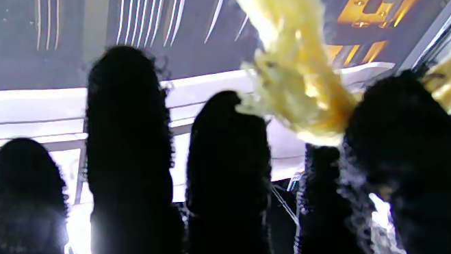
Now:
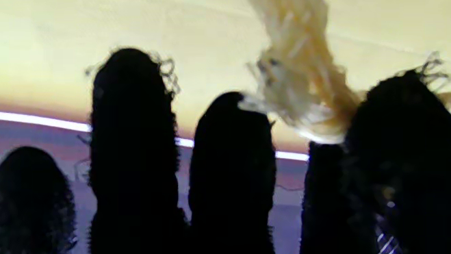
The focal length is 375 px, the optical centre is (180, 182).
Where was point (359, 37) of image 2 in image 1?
out of view
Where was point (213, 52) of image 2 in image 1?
out of view
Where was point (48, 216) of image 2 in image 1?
on the gripper
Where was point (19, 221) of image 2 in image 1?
on the gripper
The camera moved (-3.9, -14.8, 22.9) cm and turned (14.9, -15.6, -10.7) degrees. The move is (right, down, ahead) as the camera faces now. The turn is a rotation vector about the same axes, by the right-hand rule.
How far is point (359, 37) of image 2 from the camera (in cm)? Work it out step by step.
In image 1: out of view, so can't triangulate
Depth ≈ 18.2 cm
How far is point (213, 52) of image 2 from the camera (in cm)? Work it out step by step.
In image 1: out of view, so can't triangulate
Depth ≈ 17.5 cm
